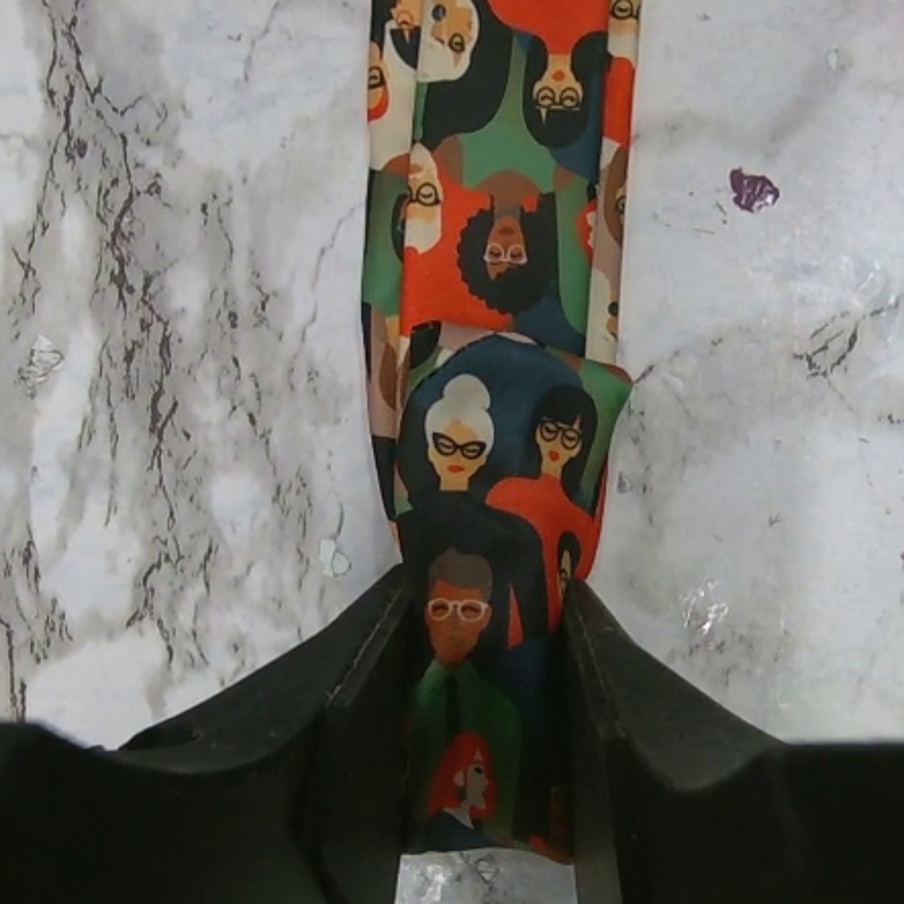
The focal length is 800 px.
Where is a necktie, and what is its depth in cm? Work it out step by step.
Location: (498, 96)
Opposite edges: (370, 424), (611, 430)
Apparent size = √((611 - 370)² + (430 - 424)²) = 241 px
Physical size ≈ 4.5 cm
Depth = focal length · physical size / apparent size = 800 · 4.5 / 241 = 14.9 cm
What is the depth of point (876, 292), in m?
0.151
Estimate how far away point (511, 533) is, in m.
0.126
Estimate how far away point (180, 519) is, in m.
0.154
